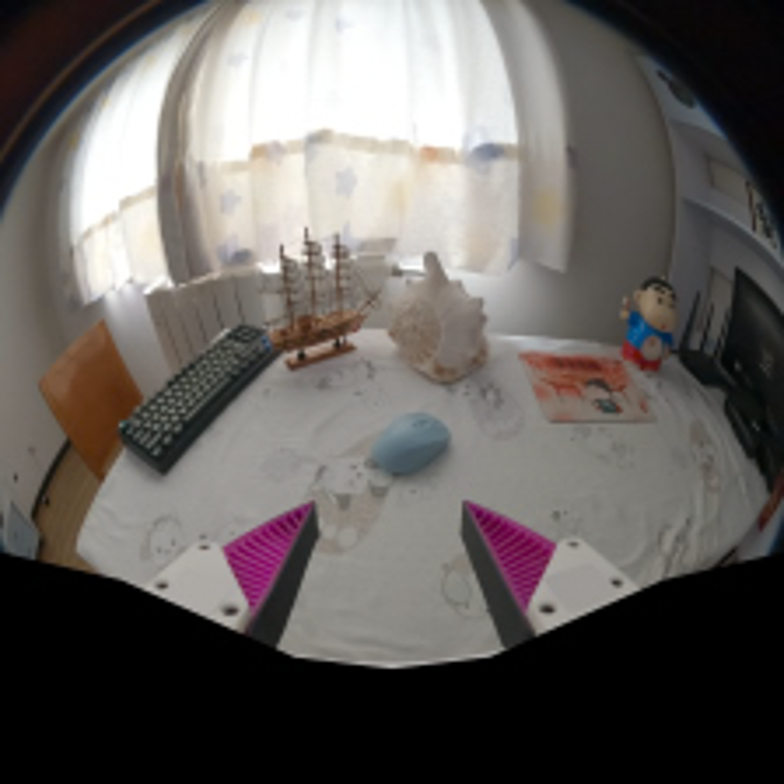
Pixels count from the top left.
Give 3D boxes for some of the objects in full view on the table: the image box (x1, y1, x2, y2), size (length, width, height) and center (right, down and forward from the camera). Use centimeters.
- blue computer mouse: [371, 413, 452, 476]; [8.2, 6.0, 3.7]; [2.3, 6.4, 35.4] cm

